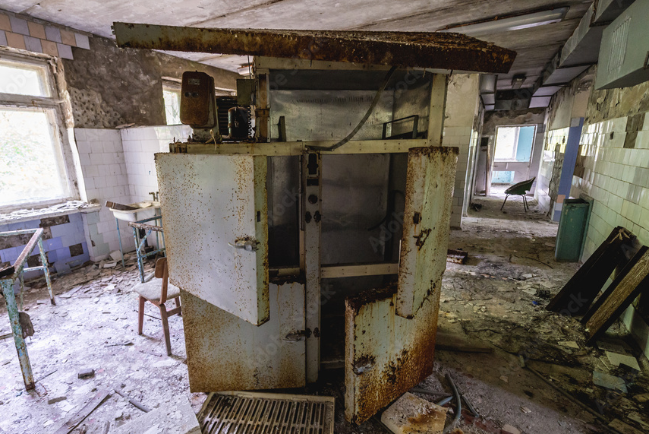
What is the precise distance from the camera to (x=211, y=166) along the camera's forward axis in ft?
5.17

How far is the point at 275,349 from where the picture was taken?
6.87 feet

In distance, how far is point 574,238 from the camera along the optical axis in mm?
4485

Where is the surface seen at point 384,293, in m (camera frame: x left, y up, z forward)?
(-0.33, -0.43, 1.77)

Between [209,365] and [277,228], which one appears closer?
[209,365]

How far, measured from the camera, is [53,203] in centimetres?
429

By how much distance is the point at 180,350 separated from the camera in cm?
269

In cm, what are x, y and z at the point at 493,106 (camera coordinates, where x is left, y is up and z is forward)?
(-503, 326, 967)

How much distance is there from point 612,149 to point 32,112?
702cm

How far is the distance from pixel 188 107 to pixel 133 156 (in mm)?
3424

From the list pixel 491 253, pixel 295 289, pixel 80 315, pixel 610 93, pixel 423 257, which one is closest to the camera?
pixel 423 257

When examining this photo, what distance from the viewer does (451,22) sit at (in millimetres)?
3867

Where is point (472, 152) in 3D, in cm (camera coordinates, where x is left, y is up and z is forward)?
(-310, 133, 679)

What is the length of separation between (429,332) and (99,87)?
5.00 meters

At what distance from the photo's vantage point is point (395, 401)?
79.1 inches

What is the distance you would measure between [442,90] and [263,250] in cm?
135

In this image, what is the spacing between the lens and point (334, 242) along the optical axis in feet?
9.57

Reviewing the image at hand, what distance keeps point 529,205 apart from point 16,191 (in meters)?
10.5

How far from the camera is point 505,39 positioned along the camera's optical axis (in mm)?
4425

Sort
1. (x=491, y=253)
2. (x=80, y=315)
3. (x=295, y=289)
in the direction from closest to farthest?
(x=295, y=289), (x=80, y=315), (x=491, y=253)

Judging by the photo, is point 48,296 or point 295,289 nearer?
point 295,289

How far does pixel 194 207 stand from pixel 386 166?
1634 millimetres

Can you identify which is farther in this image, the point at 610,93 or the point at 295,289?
the point at 610,93
